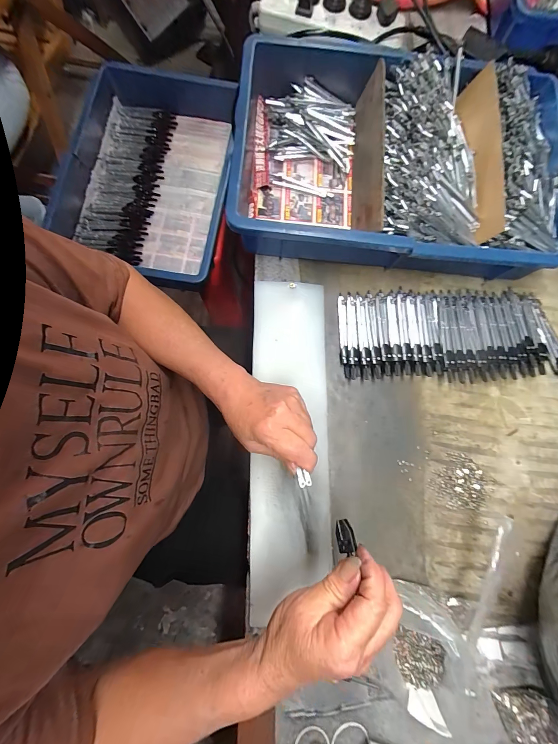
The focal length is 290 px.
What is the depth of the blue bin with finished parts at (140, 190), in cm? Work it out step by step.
Opposite edges: (195, 75), (150, 280)
Actual span ≈ 40.4 cm
Span in the image = √((195 − 150)² + (280 − 75)²) = 210 px
Distance from the camera = focal length × actual span ÷ span in the image = 290 × 40.4 ÷ 210 = 55.8 cm
